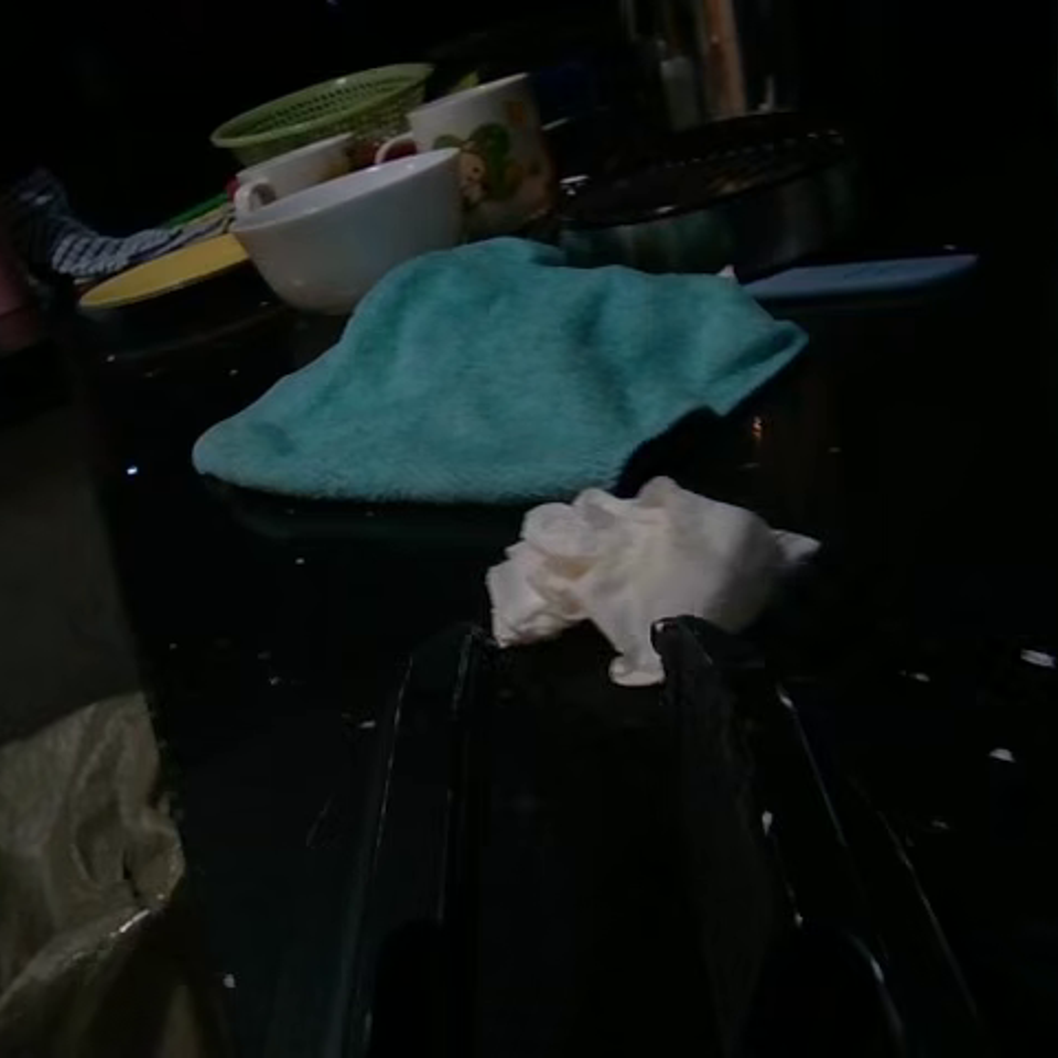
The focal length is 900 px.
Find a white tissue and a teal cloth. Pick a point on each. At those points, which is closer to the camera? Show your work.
White tissue: pixel (666, 552), depth ≈ 16.9 cm
Teal cloth: pixel (499, 373), depth ≈ 28.8 cm
Depths: 16.9 < 28.8
Closer: white tissue
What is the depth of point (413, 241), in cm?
46.4
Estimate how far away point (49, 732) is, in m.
0.797
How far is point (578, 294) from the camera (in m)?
0.302
